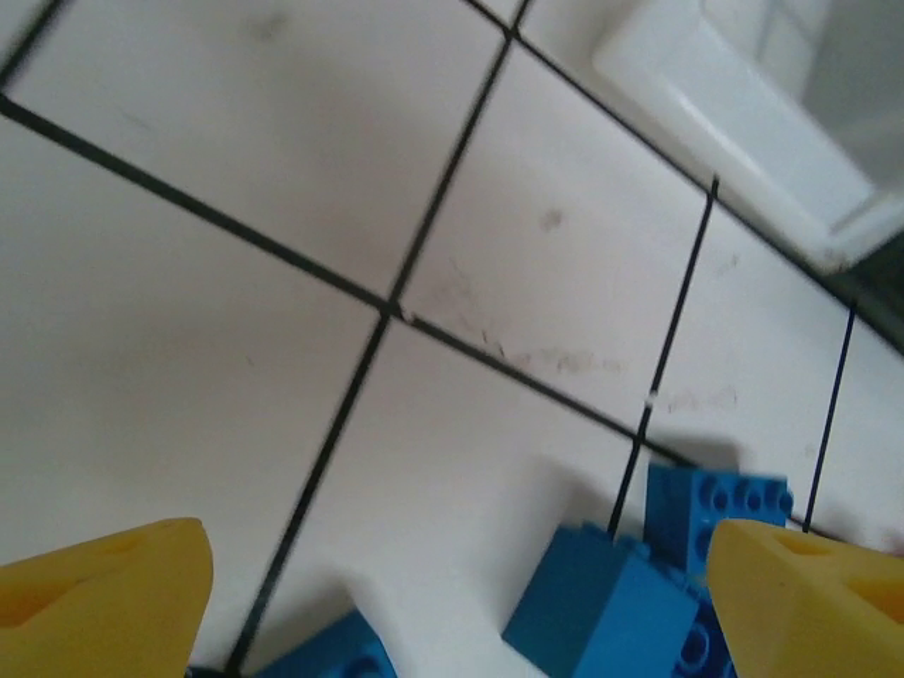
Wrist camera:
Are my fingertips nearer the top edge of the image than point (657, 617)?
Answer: yes
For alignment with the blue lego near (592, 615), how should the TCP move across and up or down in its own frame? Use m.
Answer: 0.04 m right; 0.06 m down
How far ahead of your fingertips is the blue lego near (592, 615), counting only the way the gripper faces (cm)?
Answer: 3 cm
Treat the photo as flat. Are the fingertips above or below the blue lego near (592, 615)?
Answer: above
